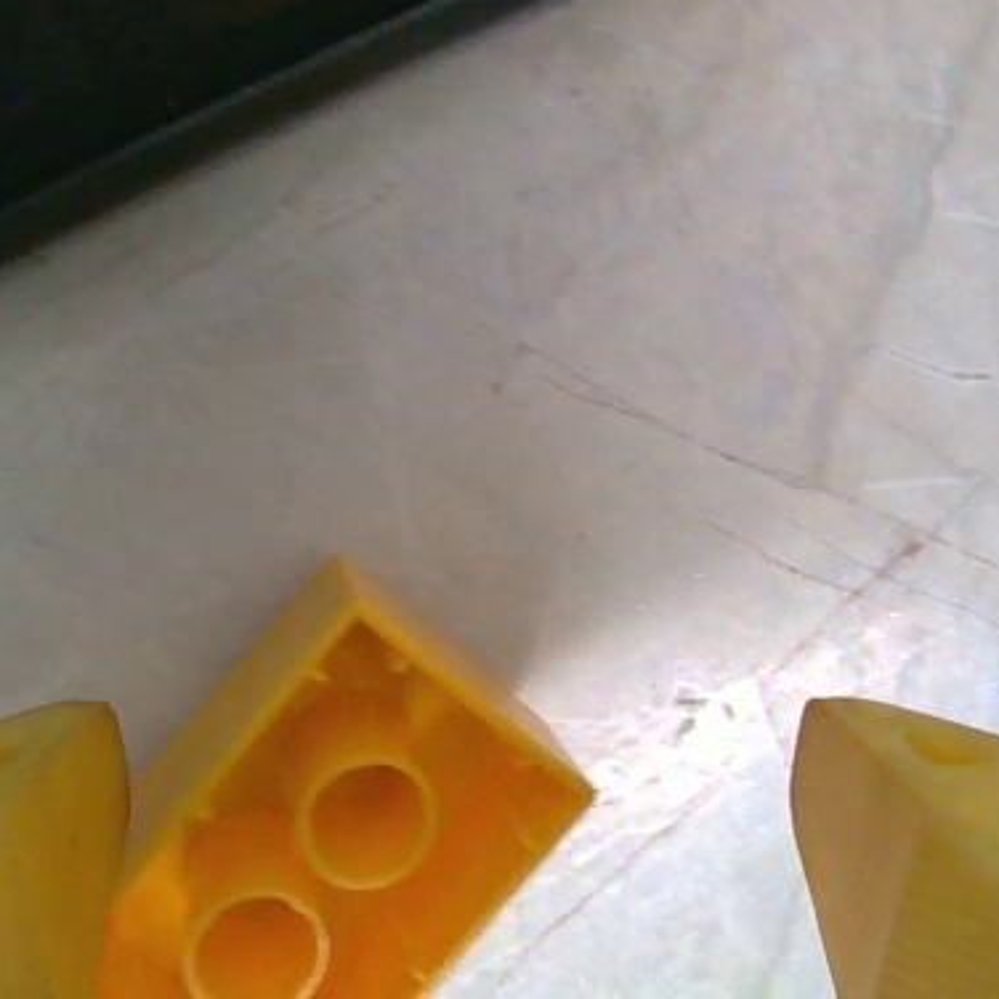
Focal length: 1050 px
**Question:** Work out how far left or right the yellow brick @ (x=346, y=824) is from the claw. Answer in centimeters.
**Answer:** Left: 1.1 centimetres

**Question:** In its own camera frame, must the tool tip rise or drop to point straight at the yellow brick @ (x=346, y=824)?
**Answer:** Down

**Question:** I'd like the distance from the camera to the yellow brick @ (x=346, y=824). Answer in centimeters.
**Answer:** About 9.9 centimetres

